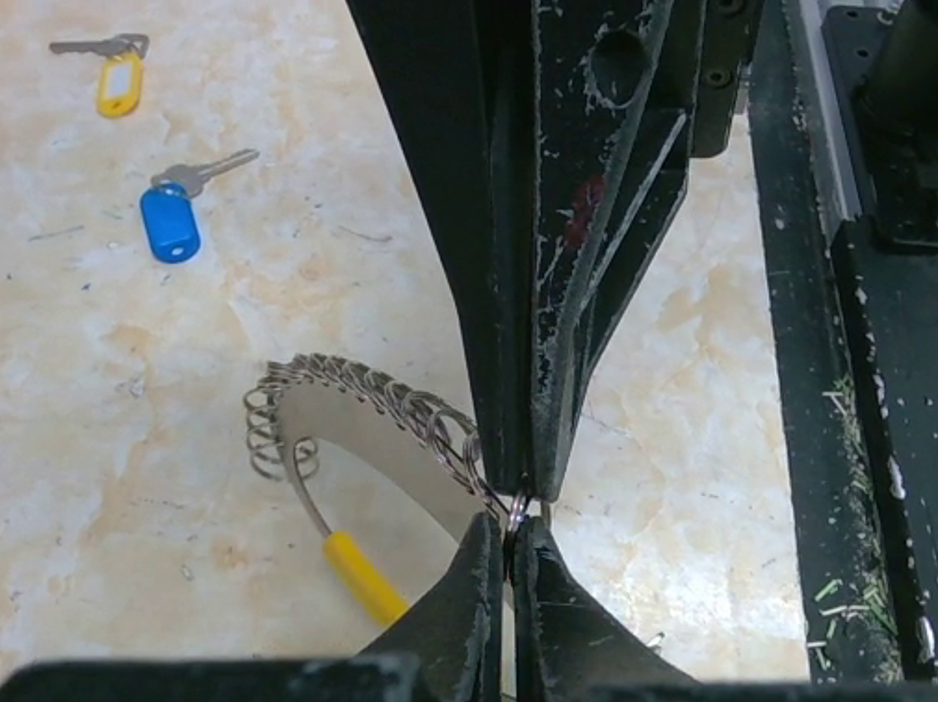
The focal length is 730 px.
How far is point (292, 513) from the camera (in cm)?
26.8
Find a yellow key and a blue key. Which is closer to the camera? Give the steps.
Yellow key: at (117, 99), depth: about 37.7 cm
Blue key: at (168, 210), depth: about 33.4 cm
Depths: 33.4 < 37.7
Closer: blue key
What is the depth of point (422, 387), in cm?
29.9
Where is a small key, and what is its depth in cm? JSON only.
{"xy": [192, 177], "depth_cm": 35.1}
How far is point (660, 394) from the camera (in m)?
0.302
